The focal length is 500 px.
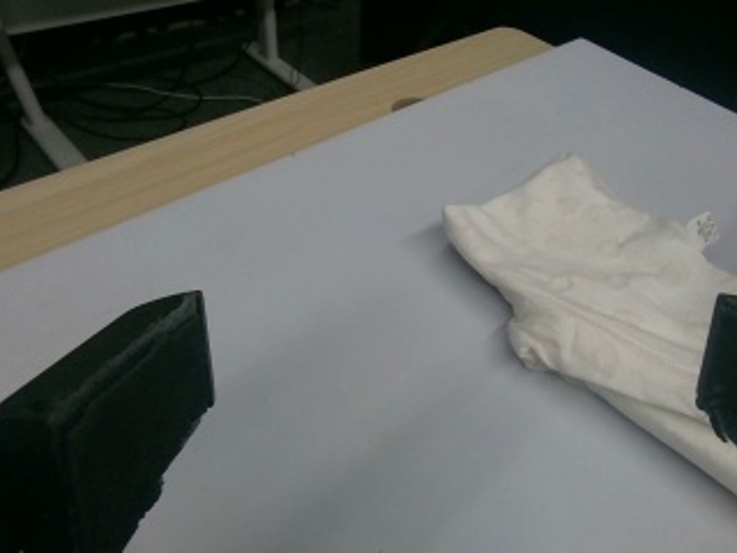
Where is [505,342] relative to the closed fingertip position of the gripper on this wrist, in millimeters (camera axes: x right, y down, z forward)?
(57, 29, 159)

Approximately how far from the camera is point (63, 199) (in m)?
0.352

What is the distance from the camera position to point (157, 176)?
1.228 feet

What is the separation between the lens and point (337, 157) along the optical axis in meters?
0.368

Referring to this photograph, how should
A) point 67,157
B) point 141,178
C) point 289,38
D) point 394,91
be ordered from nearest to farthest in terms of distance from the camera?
point 141,178, point 394,91, point 67,157, point 289,38

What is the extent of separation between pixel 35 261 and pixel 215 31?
188.8 cm

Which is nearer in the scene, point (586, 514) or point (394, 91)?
point (586, 514)

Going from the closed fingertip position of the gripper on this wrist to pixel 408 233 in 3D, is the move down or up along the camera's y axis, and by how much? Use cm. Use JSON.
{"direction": "up", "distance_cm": 3.5}

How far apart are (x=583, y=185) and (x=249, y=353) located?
24.1 cm

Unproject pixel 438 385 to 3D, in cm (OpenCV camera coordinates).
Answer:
(3.6, 5.5, 25.1)

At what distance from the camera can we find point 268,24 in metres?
1.668

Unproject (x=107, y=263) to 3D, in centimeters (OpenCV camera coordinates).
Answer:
(-14.5, -0.7, 29.0)

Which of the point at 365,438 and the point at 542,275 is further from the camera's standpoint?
the point at 542,275

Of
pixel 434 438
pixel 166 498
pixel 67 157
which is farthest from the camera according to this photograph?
pixel 67 157

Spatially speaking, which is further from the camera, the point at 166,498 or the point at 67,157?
the point at 67,157

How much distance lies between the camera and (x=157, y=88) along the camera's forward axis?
1.631 metres

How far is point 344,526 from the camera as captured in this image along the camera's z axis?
0.207m

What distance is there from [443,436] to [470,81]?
1.141 feet

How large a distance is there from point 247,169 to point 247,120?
0.065 metres

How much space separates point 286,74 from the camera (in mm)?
1714

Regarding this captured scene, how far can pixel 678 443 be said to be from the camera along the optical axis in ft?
0.723

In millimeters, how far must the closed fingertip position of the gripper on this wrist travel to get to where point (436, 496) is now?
137

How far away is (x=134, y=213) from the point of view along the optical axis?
0.349 m

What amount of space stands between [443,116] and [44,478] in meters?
0.404

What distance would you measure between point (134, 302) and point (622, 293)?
0.269m

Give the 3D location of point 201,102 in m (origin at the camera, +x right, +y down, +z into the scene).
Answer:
(-0.515, -0.541, 1.599)

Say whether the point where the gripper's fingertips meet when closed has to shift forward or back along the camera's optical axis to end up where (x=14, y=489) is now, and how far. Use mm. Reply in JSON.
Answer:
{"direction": "back", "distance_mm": 55}
